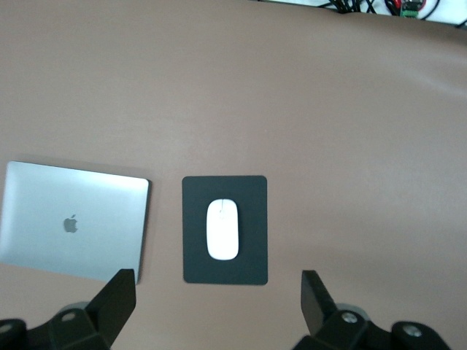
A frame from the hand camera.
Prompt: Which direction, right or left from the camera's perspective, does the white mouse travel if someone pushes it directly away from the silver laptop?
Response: Right.

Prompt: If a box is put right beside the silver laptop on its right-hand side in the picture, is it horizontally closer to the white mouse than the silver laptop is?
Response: Yes.

